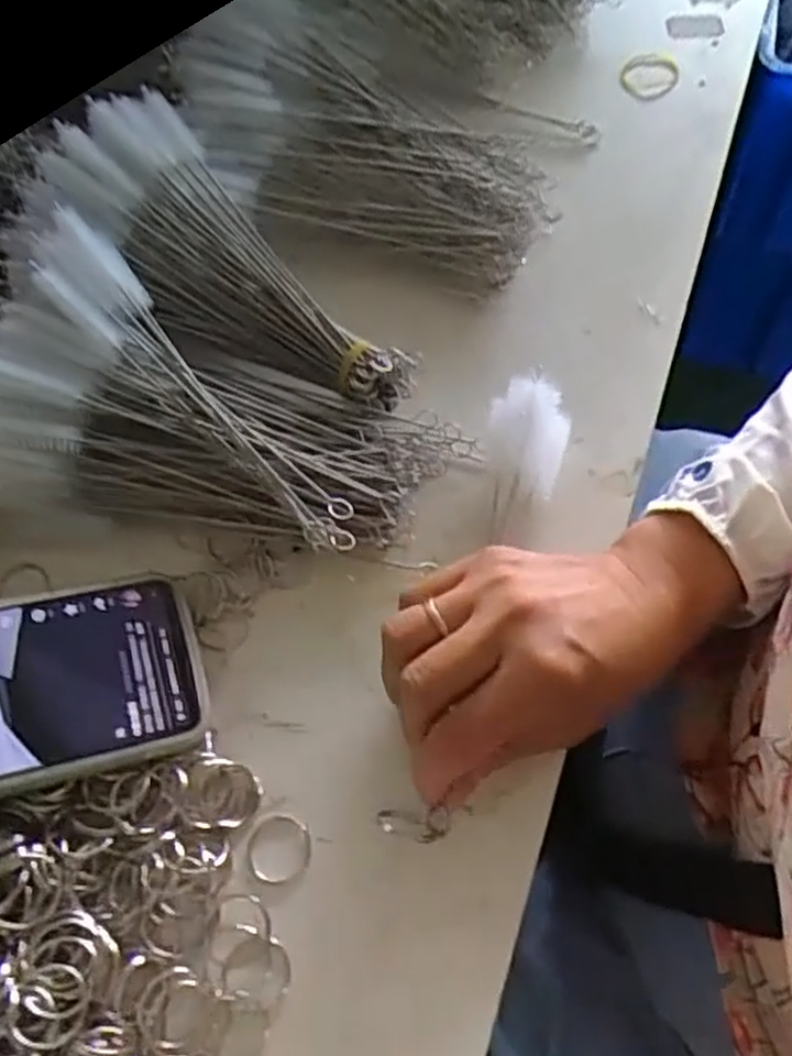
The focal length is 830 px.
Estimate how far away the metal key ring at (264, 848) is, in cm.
31.6
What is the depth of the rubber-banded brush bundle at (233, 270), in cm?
40.9
